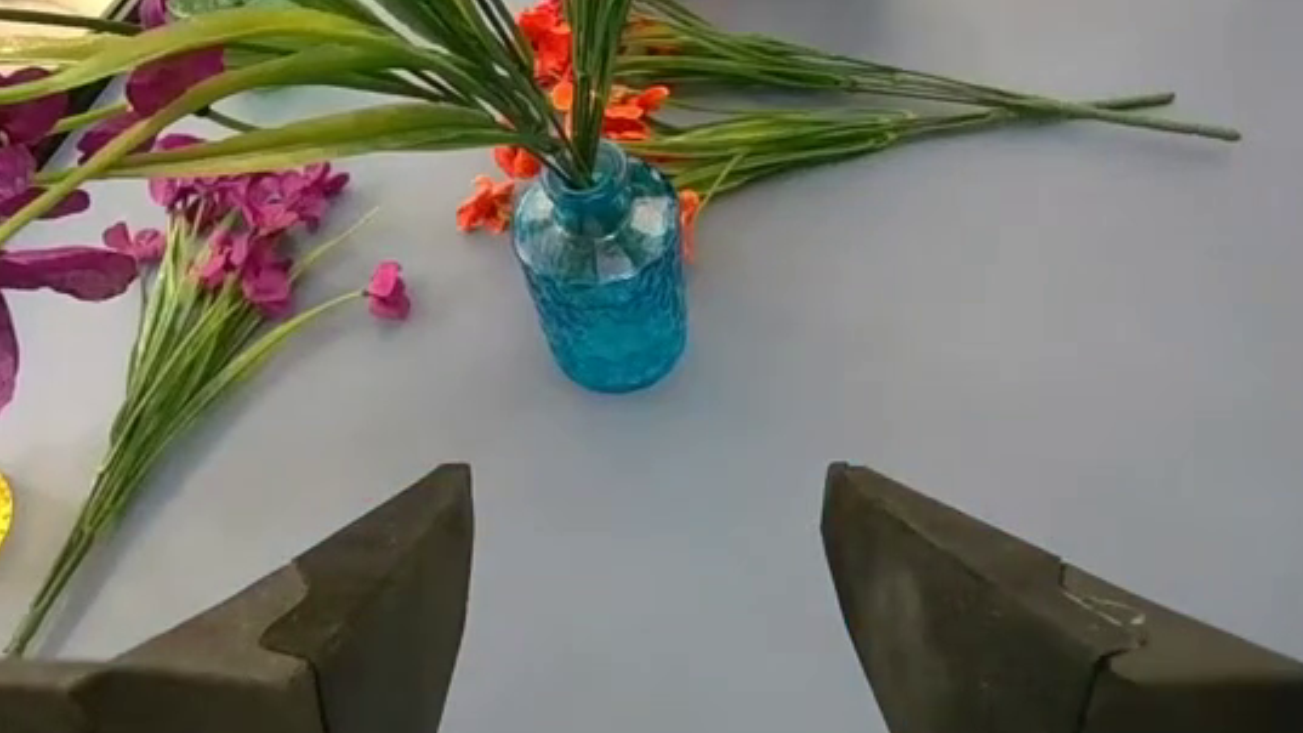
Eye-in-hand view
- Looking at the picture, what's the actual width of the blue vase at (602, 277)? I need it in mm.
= 58
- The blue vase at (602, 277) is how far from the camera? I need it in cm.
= 27.5
